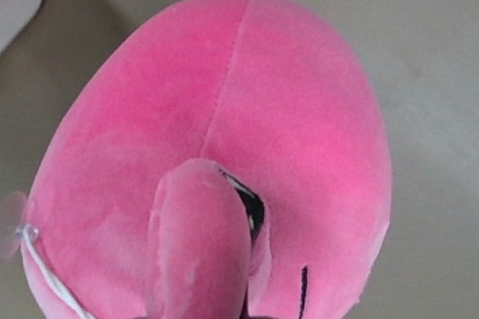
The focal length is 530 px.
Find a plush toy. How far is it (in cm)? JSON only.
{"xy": [214, 172], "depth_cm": 15.3}
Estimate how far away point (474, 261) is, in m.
0.47
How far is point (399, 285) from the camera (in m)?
0.48
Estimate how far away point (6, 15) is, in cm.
39.9
